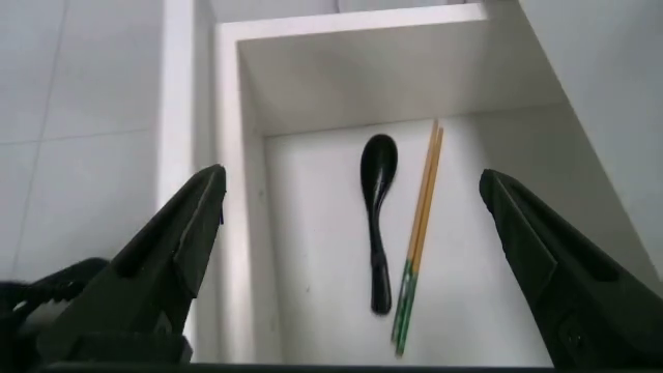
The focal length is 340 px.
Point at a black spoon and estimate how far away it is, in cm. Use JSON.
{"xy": [377, 207], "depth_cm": 33.1}
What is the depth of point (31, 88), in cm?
86.3
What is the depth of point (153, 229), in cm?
8.4
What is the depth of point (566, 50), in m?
0.167
